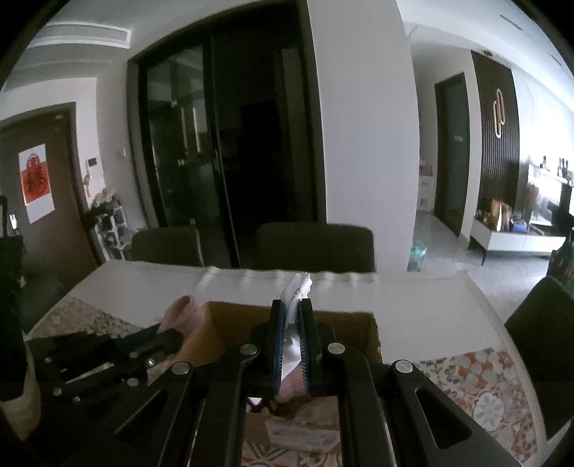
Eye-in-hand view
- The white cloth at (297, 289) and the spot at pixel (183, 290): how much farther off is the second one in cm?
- 46.4 centimetres
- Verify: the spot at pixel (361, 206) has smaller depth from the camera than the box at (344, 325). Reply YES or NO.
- NO
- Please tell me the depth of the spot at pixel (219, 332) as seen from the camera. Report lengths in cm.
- 32.3 centimetres
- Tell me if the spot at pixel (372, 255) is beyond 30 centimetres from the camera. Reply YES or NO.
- YES
